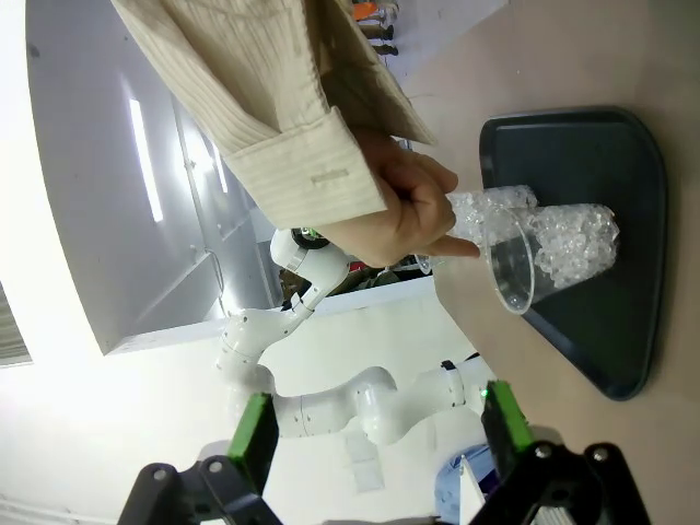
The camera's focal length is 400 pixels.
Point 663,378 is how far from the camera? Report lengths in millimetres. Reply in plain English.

Point 663,378 has a depth from the camera of 246 millimetres.

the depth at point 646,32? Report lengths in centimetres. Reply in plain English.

The estimated depth of point 646,32 from the camera is 18.0 centimetres.

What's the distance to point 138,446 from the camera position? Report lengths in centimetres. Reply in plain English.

Measured from the camera, point 138,446 is 215.7 centimetres away.

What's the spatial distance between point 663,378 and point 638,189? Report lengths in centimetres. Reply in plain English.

Measured point to point, point 663,378 and point 638,189 are 15.9 centimetres apart.

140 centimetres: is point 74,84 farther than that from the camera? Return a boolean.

True

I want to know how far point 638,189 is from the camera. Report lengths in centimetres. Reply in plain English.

The depth of point 638,189 is 24.8 centimetres.

